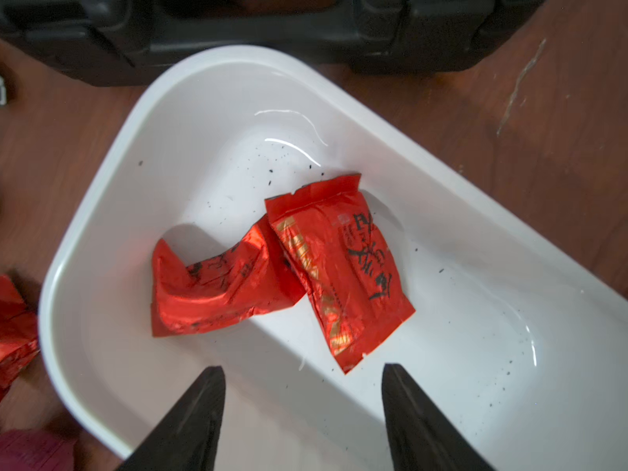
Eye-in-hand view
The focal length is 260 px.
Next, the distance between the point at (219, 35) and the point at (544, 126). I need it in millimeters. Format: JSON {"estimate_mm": 175}
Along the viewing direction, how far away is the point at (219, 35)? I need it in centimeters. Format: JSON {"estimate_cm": 11.2}
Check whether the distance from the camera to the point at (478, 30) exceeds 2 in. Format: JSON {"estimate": true}
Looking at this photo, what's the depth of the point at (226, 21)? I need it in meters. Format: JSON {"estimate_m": 0.110}
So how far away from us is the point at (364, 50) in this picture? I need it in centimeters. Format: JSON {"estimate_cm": 12.2}
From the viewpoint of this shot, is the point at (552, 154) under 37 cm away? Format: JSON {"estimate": true}
